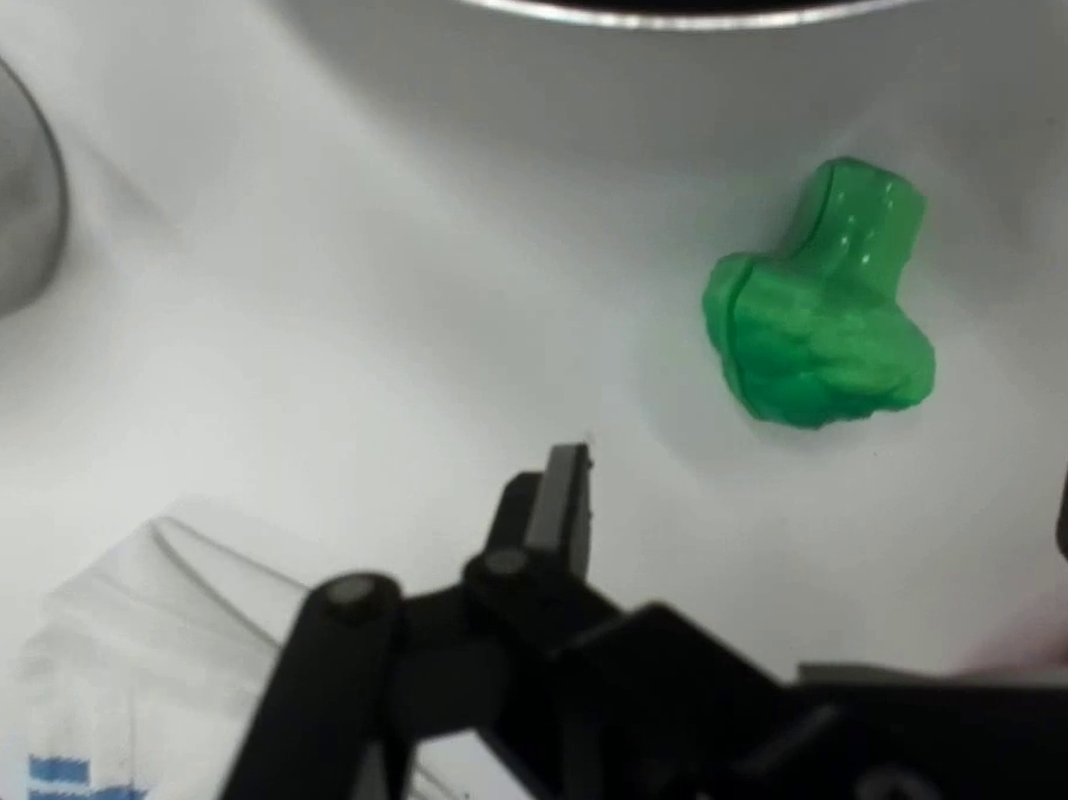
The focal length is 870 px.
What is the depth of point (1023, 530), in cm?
24.8
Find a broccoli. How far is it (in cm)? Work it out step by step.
Location: (811, 316)
Edge pixels: (808, 179), (825, 425)
Size in the image = sqrt((825 - 808)^2 + (425 - 179)^2) = 247 px
True size ≈ 5.6 cm
Depth = focal length * true size / size in the image = 870 * 5.6 / 247 = 19.7 cm
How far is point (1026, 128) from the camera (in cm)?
21.1
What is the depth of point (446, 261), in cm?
23.0
